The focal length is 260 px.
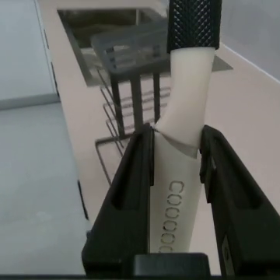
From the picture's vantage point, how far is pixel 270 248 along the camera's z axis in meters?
0.062

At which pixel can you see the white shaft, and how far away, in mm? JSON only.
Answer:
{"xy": [183, 101], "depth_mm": 112}

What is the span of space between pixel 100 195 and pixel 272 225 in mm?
276

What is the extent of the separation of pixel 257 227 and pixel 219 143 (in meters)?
0.045

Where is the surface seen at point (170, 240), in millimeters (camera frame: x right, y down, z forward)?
(17, 54, 135)

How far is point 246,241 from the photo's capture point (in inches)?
2.55

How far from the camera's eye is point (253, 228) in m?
0.068

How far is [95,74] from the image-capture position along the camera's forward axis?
55.5 centimetres

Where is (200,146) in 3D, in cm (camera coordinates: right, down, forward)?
(2.9, 0.3, 11.8)

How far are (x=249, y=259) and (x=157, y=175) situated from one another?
0.065 m

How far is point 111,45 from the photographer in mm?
305

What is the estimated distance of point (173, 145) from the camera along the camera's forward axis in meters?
0.117

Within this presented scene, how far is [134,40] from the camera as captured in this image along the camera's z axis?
306mm

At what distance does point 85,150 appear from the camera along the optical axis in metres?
0.385
